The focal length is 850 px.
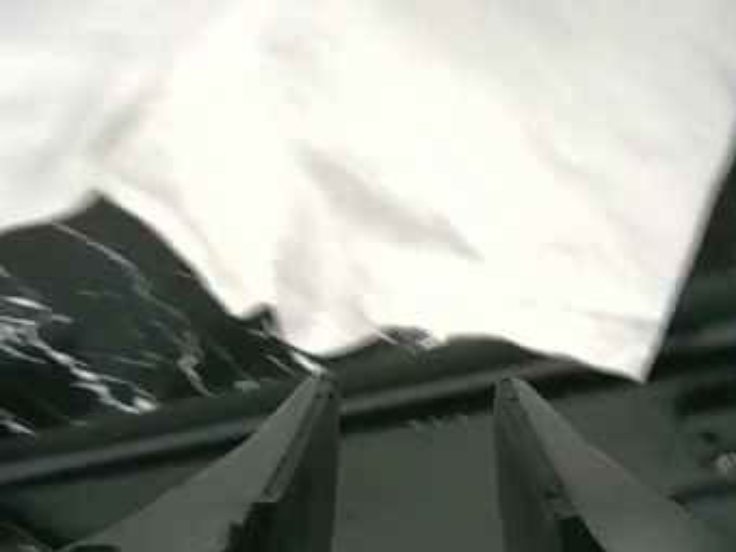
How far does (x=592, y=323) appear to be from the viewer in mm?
287

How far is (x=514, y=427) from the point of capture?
0.123 metres

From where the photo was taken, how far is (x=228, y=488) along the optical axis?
9.6cm

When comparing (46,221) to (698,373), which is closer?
(698,373)

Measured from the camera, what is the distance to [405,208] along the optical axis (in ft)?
0.875

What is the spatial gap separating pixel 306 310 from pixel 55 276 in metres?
0.119

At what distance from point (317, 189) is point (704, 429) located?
0.549 ft

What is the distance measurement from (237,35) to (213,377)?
183 millimetres

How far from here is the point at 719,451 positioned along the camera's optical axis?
311 mm

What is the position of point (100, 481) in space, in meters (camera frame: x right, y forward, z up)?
(-0.147, 0.477, -0.114)

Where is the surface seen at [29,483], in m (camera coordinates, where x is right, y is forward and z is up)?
(-0.197, 0.504, -0.121)

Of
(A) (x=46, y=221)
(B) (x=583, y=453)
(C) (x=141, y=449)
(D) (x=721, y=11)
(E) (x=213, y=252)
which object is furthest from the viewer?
(C) (x=141, y=449)

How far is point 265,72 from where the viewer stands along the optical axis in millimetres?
241

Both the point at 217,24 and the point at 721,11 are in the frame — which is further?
the point at 217,24

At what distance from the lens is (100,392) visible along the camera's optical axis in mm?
409

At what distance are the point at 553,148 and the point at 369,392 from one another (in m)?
0.156

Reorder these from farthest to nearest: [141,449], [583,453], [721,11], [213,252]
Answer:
[141,449] → [213,252] → [721,11] → [583,453]

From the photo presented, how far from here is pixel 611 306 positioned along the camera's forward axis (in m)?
0.281

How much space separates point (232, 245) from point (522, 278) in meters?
0.099

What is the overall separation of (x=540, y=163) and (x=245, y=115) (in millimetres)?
88

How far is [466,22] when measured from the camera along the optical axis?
0.714 ft

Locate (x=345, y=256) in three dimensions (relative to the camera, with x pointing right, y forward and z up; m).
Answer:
(-0.007, 0.282, 0.006)

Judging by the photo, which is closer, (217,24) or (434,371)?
(217,24)
